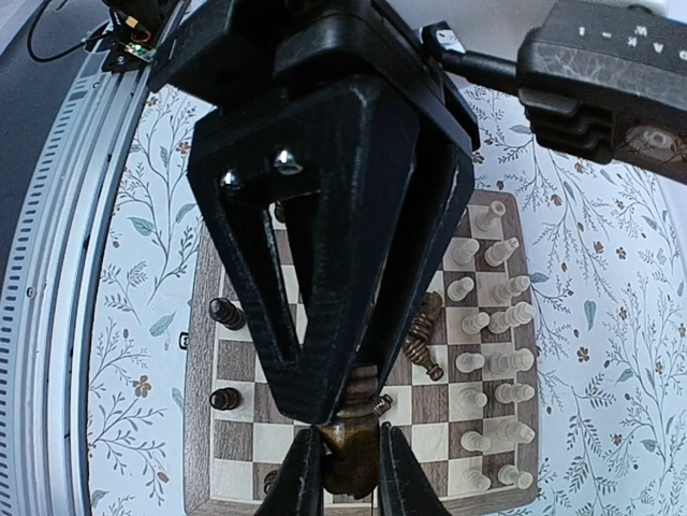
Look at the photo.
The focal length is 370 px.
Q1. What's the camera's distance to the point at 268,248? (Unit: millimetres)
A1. 100

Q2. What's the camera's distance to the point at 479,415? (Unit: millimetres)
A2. 257

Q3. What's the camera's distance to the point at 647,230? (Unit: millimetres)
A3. 366

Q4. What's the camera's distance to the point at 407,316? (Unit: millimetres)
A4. 97

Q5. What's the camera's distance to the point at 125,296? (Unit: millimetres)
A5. 289

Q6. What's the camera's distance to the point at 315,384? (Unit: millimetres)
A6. 84

